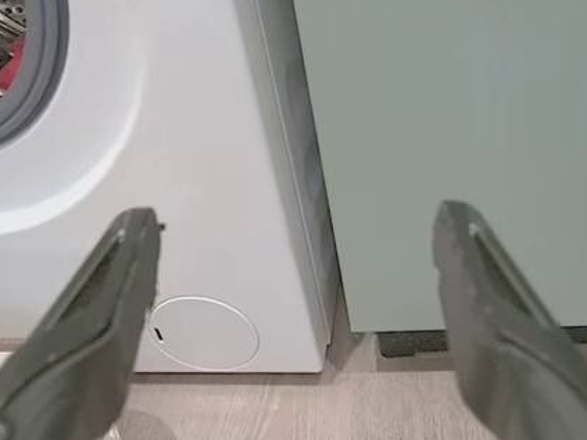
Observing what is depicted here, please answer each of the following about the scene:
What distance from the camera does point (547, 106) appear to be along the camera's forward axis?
1.610ft

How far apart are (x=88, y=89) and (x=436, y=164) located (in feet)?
0.936

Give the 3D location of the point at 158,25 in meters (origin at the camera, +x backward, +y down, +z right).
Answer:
(-0.472, -0.138, -0.096)

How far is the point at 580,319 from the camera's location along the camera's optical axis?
2.077ft

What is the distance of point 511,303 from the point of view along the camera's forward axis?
0.088m

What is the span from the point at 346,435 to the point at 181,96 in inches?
14.63

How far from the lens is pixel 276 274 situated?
0.628 meters

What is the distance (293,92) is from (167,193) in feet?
0.455

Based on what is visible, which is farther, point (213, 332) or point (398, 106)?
point (213, 332)

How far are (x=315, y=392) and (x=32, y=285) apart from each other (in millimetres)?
304

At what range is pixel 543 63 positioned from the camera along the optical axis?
46.8cm

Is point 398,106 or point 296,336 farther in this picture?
point 296,336

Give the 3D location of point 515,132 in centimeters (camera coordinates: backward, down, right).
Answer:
(-50.8, -6.5, 16.7)

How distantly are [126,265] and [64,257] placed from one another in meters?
0.586

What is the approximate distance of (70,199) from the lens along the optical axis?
0.606m

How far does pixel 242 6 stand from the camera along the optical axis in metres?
0.462

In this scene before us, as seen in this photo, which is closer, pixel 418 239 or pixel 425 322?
pixel 418 239

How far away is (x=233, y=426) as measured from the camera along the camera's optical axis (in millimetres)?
717

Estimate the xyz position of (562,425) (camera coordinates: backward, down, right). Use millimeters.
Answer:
(-73, 21, 27)

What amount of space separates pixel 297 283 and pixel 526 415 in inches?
22.02

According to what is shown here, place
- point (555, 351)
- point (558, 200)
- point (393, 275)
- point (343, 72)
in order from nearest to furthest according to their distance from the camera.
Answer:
point (555, 351) → point (343, 72) → point (558, 200) → point (393, 275)

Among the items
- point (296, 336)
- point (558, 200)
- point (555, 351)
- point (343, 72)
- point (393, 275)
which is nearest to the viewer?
point (555, 351)

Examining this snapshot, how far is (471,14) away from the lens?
1.478 feet
